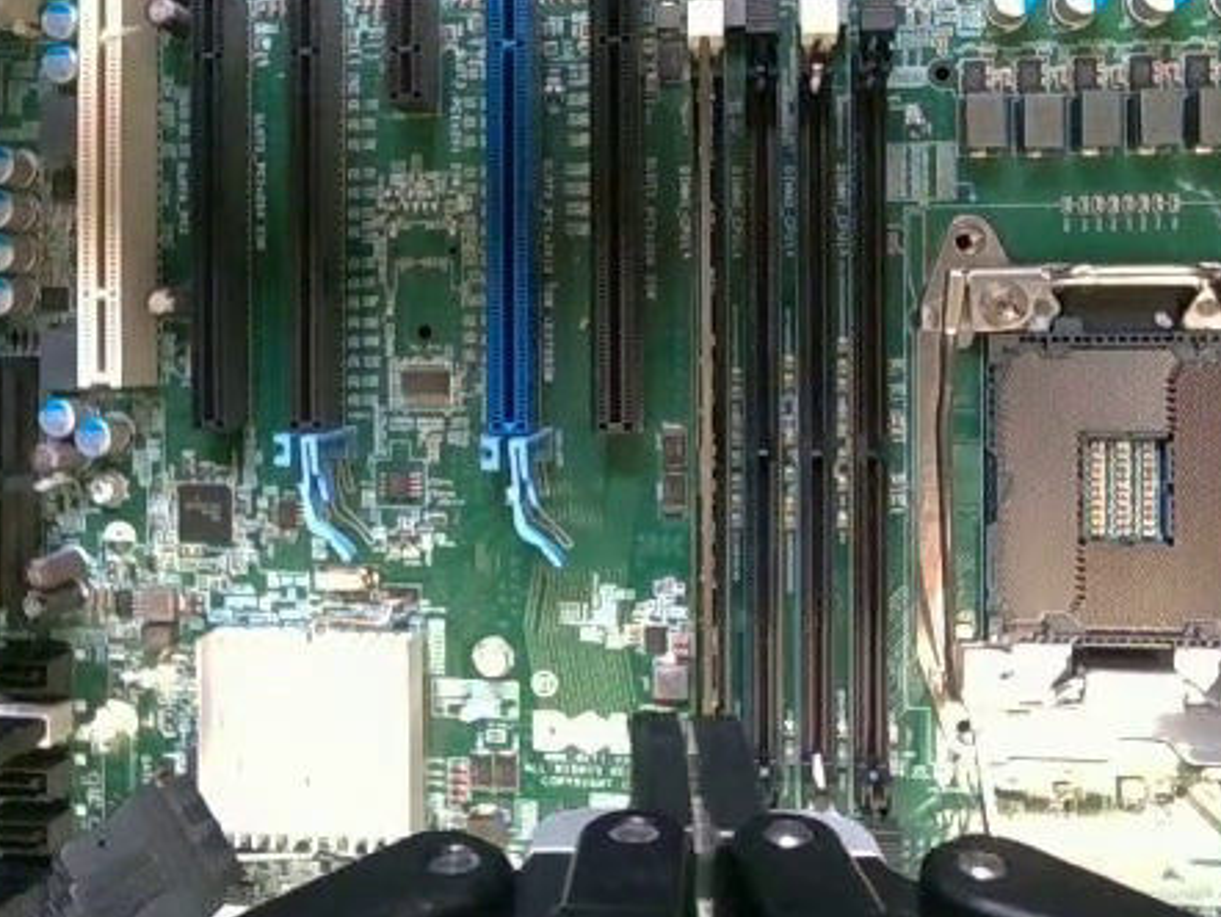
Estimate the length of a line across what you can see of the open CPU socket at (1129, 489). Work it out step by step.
Real size ~ 10.1 cm
Edges: (1126, 266), (1134, 799)
Apparent size = sqrt((1134 - 1126)**2 + (799 - 266)**2) = 533 px
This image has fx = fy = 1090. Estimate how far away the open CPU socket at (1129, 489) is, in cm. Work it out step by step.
Distance = focal length * real size / apparent size = 1090 * 10.1 / 533 = 20.7 cm
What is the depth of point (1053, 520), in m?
0.205
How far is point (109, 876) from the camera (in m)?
0.172
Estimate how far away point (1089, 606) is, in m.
0.204
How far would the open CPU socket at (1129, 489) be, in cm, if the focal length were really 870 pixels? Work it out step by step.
Distance = focal length * real size / apparent size = 870 * 10.1 / 533 = 16.5 cm
